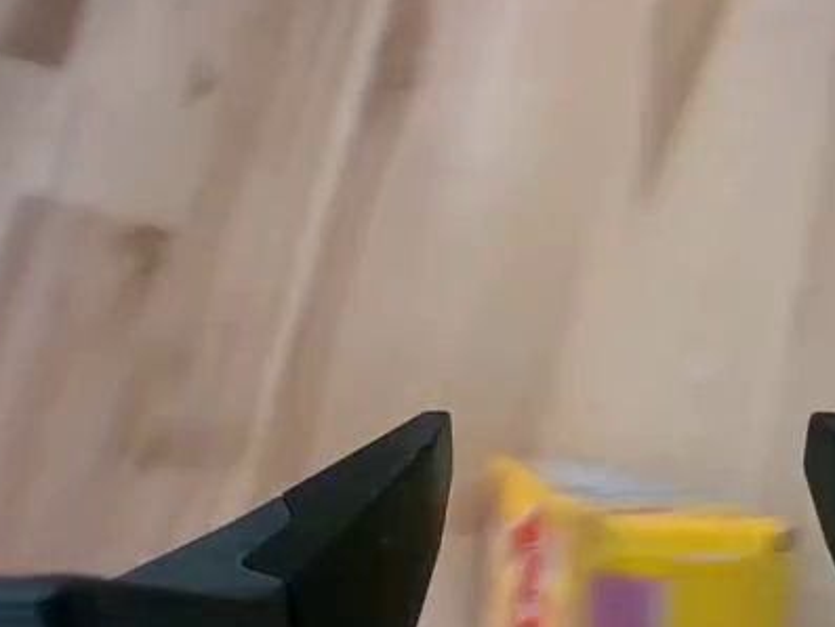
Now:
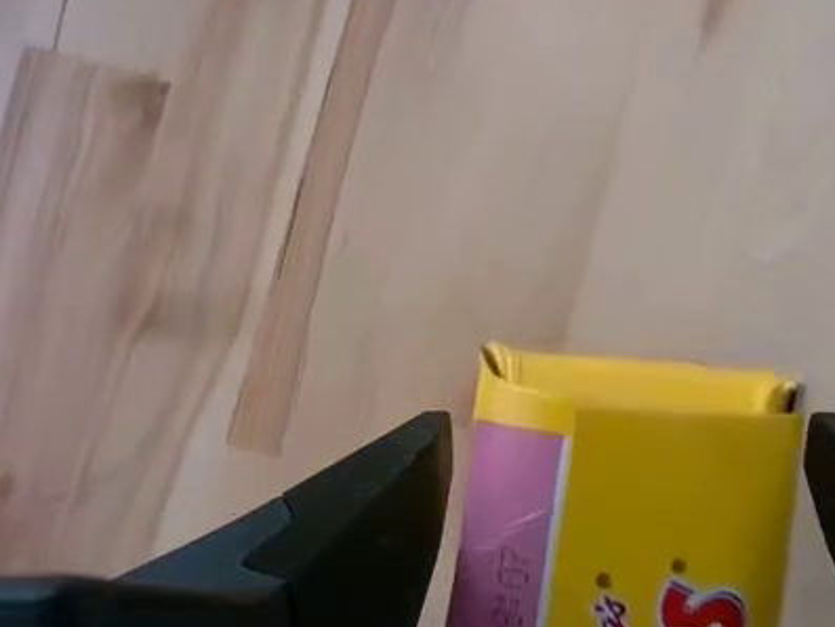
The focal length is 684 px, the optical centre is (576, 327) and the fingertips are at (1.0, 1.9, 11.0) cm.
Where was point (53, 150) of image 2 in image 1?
[49, 293]
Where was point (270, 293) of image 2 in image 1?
[270, 425]
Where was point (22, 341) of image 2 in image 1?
[15, 476]
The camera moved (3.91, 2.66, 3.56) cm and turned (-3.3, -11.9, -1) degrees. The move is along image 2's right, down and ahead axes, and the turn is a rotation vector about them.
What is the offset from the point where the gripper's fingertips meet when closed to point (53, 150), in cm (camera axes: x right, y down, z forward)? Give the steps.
Same point in image 1: (49, 293)
Lens distortion: small
Corrected for the turn = (49, 293) rotated by (3.3, 11.9, 1) degrees = (246, 253)
Shift in x = 246 − 53 = 193 px
Pixels from centre = 246 − 576 = -330 px
Depth = (focal length × move right − pixels from centre × move ahead) / shift = (684 × 3.91 − (-330) × 3.56) / 193 = (2674.44 − (-1174.8)) / 193 = 3849.24 / 193 = 19.9 cm
Right of the camera ≈ -15.4 cm
Down from the camera ≈ -5.2 cm
From the fingertips = (right, down, depth) − fingertips = (-15.4, -5.2, 19.9) − (1.0, 1.9, 11.0) = (-16.4, -7.1, 8.9) cm
Between the fingers? no
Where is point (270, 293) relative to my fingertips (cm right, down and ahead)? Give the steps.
Same point in image 1: (270, 425)
Lens distortion: small
Corrected for the turn = (270, 425) rotated by (3.3, 11.9, 1) degrees = (428, 376)
Shift in x = 428 − 270 = 158 px
Pixels from centre = 428 − 576 = -148 px
Depth = (focal length × move right − pixels from centre × move ahead) / shift = (684 × 3.91 − (-148) × 3.56) / 158 = (2674.44 − (-526.88)) / 158 = 3201.32 / 158 = 20.3 cm
Right of the camera = (x − centre x) × depth / focal length = (270 − 576) × 20.3 / 684 = -9.1 cm
Down from the camera = (y − centre y) × depth / focal length = (293 − 327) × 20.3 / 684 = -1.0 cm
From the fingertips = (right, down, depth) − fingertips = (-9.1, -1.0, 20.3) − (1.0, 1.9, 11.0) = (-10.1, -2.9, 9.3) cm
Between the fingers? no
